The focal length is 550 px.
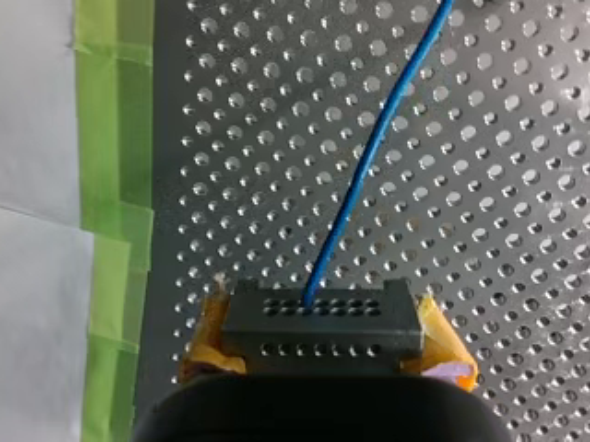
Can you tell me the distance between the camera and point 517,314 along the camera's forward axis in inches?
13.84

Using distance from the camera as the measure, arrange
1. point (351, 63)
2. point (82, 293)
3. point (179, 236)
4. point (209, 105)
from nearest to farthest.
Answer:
point (351, 63) → point (209, 105) → point (179, 236) → point (82, 293)

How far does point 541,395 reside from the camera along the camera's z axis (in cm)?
36.4

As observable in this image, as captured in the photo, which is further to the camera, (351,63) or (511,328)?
(511,328)

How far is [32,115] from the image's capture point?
1.221 ft

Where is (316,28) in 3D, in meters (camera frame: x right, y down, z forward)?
(0.012, -0.110, 0.321)

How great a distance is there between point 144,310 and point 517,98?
0.282 m

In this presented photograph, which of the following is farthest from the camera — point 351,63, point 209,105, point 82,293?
point 82,293

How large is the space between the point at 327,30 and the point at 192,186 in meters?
0.129

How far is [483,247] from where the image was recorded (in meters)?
0.339

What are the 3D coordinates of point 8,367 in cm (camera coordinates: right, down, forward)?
(-22.9, 11.7, 45.0)

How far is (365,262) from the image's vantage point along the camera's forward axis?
0.357m

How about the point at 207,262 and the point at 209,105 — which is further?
the point at 207,262

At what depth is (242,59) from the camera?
13.15 inches

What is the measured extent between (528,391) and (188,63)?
11.95 inches

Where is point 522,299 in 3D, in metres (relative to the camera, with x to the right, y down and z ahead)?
(0.143, 0.049, 0.345)

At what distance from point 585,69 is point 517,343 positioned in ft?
0.563

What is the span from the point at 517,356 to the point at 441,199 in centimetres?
12.0

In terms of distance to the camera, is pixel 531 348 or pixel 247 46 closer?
pixel 247 46

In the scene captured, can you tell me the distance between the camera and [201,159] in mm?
361

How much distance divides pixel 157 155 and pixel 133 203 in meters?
0.039

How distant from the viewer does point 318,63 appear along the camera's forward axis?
0.326 metres

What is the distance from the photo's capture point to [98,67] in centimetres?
35.3
